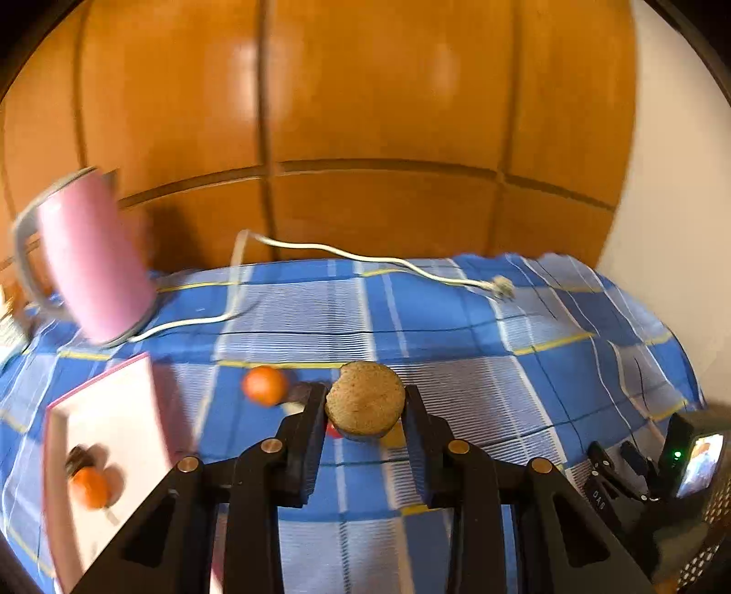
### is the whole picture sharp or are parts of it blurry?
a bit soft, blurrier towards the edges

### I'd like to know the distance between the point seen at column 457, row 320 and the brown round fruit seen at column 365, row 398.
27 centimetres.

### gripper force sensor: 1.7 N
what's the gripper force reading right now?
the gripper force sensor reads 1.7 N.

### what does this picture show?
a black gripper holding a round brown item over a blue checked cloth, with a pink jug, a tray and some fruit-like items around it.

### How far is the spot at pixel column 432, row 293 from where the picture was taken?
36 centimetres.

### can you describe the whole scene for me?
a black two-fingered gripper is holding a round brown object above a surface covered with a blue checked cloth. a pink kettle-like jug with a white cable stands on the left, near a white tray with a pink rim that has an orange fruit and a dark item in it. brown wooden panels run along the back, and another black device with a small lit screen is at the right edge.

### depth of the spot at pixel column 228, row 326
32 centimetres.

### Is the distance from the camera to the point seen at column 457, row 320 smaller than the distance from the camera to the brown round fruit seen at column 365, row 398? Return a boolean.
False

